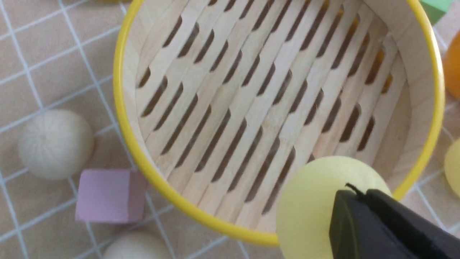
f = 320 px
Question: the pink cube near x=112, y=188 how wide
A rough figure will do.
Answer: Approx. 45 millimetres.

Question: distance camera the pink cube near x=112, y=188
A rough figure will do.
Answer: Approx. 220 millimetres.

